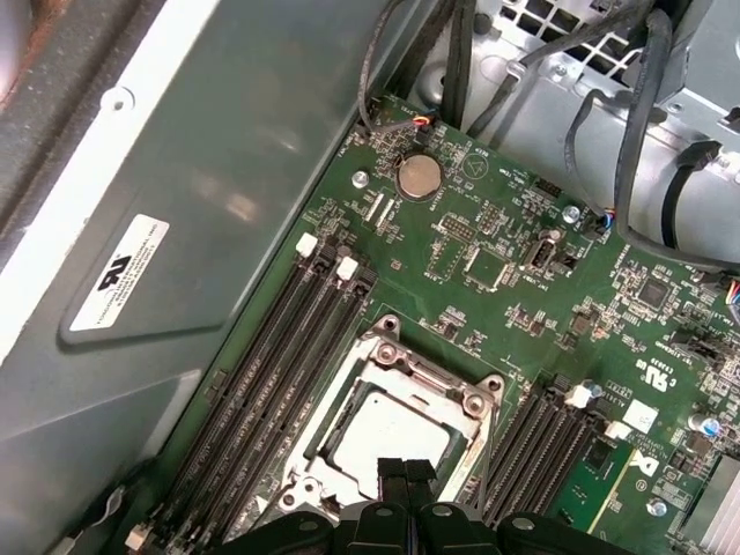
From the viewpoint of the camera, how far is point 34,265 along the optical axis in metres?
0.067

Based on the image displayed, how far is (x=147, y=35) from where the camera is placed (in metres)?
0.069

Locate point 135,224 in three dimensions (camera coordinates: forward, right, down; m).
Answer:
(0.101, -0.052, -0.013)

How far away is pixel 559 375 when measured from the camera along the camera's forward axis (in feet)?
0.639

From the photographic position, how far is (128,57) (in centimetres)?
6.8

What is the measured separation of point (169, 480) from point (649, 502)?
8.78 inches

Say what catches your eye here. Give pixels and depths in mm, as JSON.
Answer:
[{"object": "white label", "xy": [117, 272], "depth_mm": 105}]

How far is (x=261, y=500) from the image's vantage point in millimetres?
211

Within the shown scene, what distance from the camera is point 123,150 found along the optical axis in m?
0.068

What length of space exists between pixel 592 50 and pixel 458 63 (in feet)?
0.204

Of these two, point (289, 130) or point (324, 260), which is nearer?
point (289, 130)

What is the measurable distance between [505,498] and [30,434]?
18.5cm

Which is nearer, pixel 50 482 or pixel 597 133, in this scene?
pixel 50 482

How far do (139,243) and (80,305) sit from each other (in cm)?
1.9

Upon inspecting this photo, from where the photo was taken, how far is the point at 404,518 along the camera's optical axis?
0.100m

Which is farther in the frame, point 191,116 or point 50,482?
point 50,482

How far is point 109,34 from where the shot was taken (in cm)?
6.8

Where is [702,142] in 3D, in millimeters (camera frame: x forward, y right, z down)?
(221, 163, -69)
